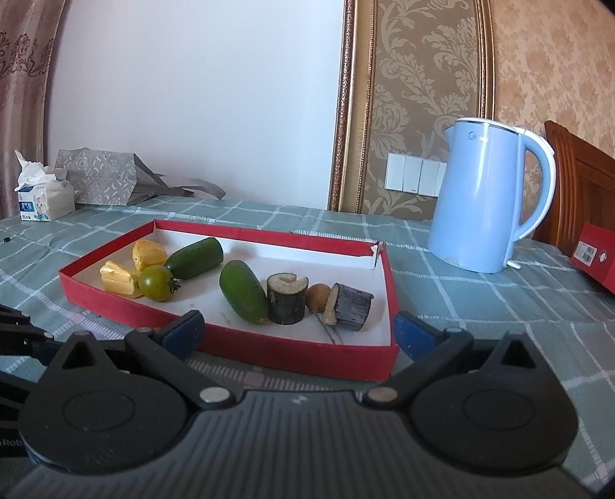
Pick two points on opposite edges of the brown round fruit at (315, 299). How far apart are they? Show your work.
Real size ≈ 2.7 cm
Edges: (312, 312), (321, 283)
Size in the image = sqrt((321 - 312)^2 + (312 - 283)^2) = 30 px
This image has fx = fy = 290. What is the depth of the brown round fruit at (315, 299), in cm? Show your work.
Depth = focal length * real size / size in the image = 290 * 2.7 / 30 = 26.1 cm
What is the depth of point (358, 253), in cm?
34.6
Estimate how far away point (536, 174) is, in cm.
62.7
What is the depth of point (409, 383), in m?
0.060
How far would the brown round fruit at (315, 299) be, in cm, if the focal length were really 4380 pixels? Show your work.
Depth = focal length * real size / size in the image = 4380 * 2.7 / 30 = 394.2 cm
